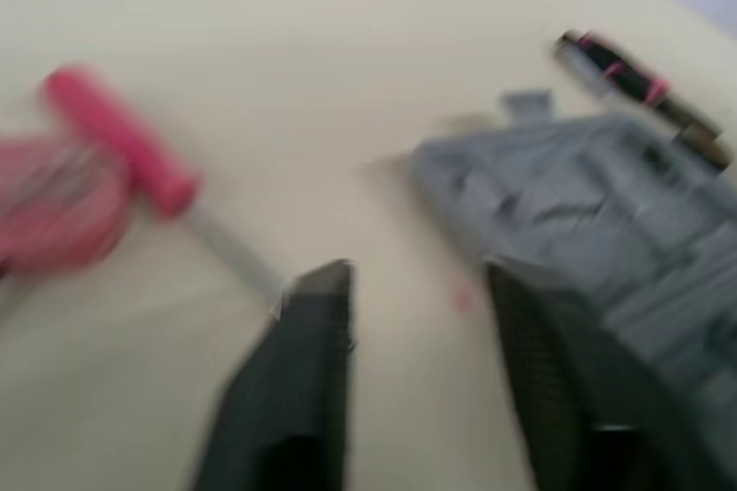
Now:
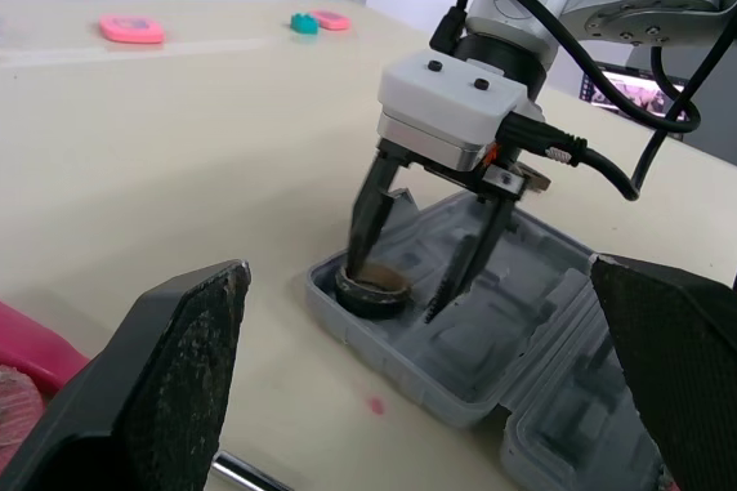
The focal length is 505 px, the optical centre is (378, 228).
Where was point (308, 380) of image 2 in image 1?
[393, 253]
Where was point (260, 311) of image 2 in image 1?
[358, 175]
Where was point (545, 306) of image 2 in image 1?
[689, 252]
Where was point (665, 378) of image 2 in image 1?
on the gripper
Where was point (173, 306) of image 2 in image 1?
on the gripper
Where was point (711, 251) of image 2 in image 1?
out of view
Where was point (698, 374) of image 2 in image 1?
on the gripper
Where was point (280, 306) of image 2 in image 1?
[380, 176]
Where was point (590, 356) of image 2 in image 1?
out of view
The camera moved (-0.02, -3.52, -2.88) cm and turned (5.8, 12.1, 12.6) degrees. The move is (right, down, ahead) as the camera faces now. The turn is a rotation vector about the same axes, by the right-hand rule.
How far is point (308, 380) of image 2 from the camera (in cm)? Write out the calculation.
In image 1: (393, 253)
Lens distortion: small
Without the rotation = (393, 253) rotated by (-5.8, -12.1, -12.6) degrees = (297, 313)
Parallax in y = 313 - 380 = -67 px
Pixels from centre = 313 - 228 = 85 px
Depth = (focal length * move down - pixels from centre * move ahead) / parallax = (505 * (-3.52) - 85 * (-2.88)) / (-67) = (-1777.6 - (-244.8)) / (-67) = -1532.8 / (-67) = 22.9 cm
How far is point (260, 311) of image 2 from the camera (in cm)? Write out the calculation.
In image 1: (358, 175)
Lens distortion: small
Without the rotation = (358, 175) rotated by (-5.8, -12.1, -12.6) degrees = (244, 243)
Parallax in y = 243 - 311 = -68 px
Pixels from centre = 243 - 228 = 15 px
Depth = (focal length * move down - pixels from centre * move ahead) / parallax = (505 * (-3.52) - 15 * (-2.88)) / (-68) = (-1777.6 - (-43.2)) / (-68) = -1734.4 / (-68) = 25.5 cm
